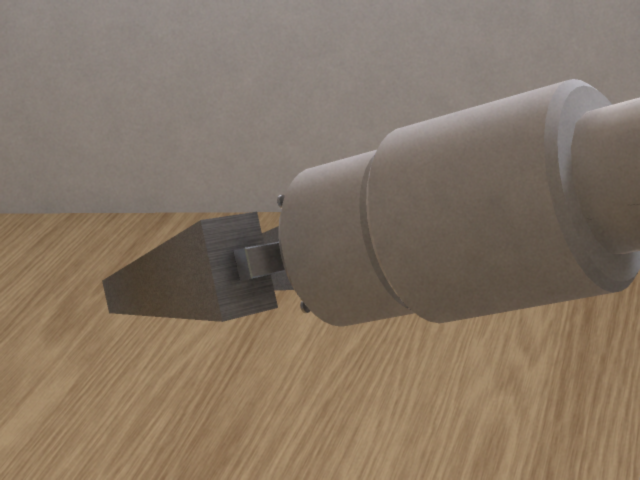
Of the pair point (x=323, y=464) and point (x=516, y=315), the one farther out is point (x=516, y=315).
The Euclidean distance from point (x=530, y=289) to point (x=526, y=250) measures 1.8 cm.
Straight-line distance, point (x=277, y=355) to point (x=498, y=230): 183.9 cm.
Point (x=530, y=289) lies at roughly 42.7 cm from the camera.
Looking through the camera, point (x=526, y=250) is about 41.4 cm away.
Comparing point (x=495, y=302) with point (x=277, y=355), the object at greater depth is point (x=277, y=355).
